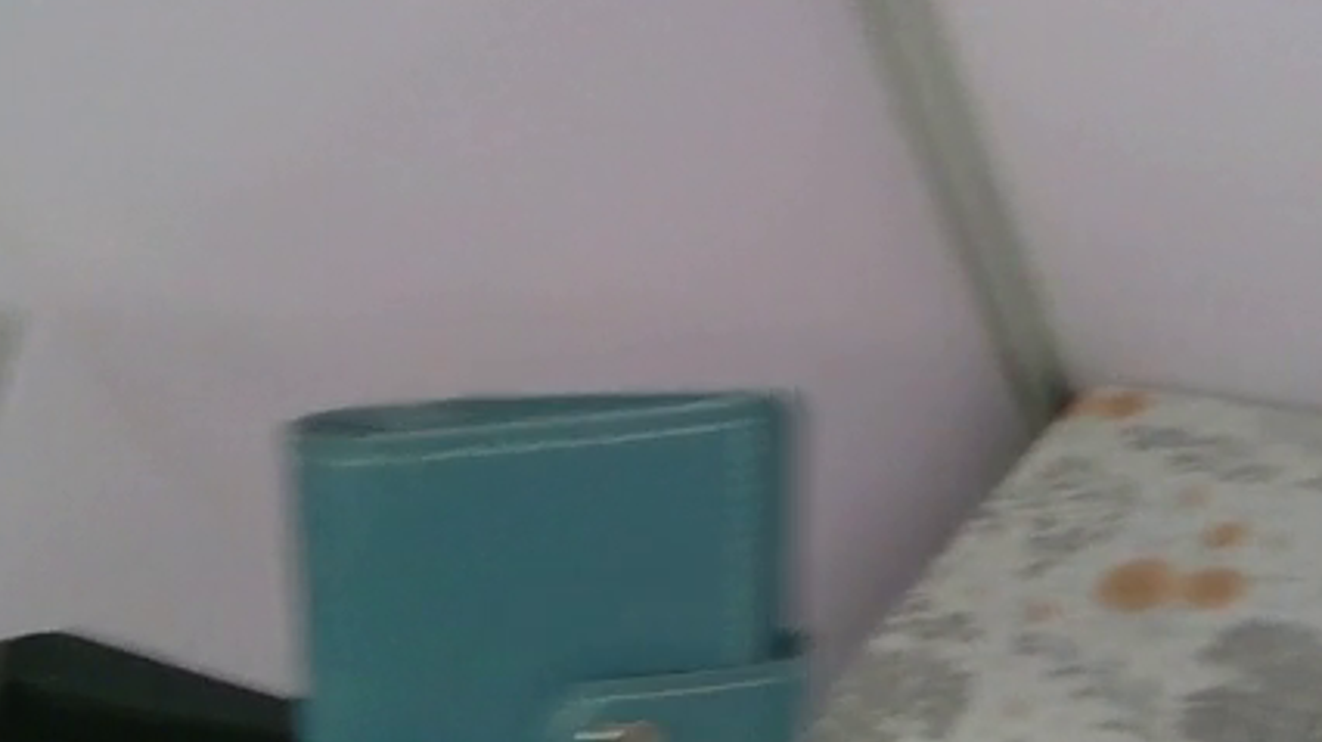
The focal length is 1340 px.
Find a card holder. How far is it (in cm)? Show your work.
Location: (557, 665)
Edge pixels: (304, 702), (804, 691)
Size in the image = √((804 − 304)² + (702 − 691)²) = 500 px
Physical size ≈ 7.7 cm
Depth = focal length × physical size ÷ size in the image = 1340 × 7.7 ÷ 500 = 20.6 cm
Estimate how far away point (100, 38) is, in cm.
47.9
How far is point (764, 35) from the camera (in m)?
0.680
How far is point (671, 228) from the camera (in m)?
0.663
